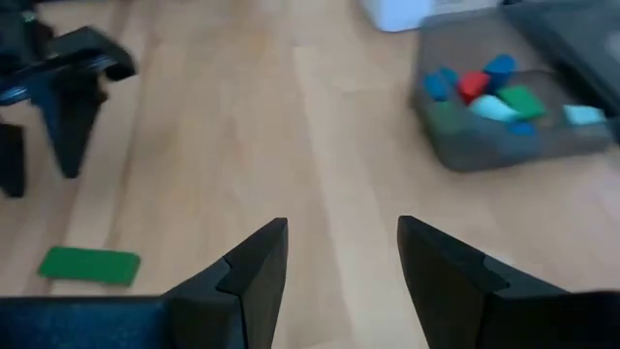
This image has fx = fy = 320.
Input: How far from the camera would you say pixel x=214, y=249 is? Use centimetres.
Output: 26.4 cm
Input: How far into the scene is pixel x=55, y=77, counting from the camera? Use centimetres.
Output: 22.6 cm
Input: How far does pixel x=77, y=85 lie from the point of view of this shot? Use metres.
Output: 0.245 m
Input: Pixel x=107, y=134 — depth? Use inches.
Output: 13.3 in
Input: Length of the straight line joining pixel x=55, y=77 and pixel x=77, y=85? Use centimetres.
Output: 1.9 cm
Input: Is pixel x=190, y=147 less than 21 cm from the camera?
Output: No
